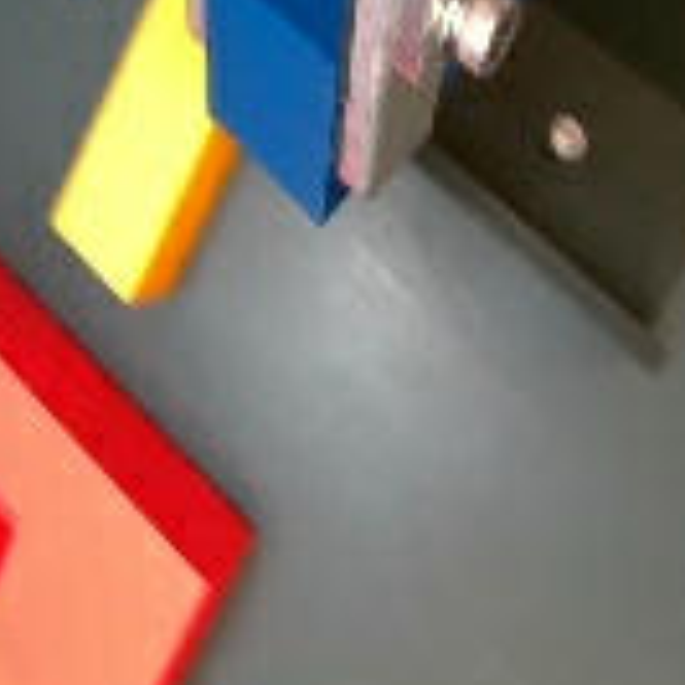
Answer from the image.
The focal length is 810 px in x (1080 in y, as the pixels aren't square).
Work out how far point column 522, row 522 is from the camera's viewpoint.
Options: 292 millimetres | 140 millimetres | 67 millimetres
292 millimetres
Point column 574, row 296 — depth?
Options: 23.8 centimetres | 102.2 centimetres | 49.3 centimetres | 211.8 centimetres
23.8 centimetres
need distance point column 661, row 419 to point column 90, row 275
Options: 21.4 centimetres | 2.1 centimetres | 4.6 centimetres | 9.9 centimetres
21.4 centimetres
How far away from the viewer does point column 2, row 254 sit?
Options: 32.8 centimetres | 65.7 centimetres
32.8 centimetres
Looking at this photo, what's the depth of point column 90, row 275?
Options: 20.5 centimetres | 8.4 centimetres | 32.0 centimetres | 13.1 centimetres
32.0 centimetres
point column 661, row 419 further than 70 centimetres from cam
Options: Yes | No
No
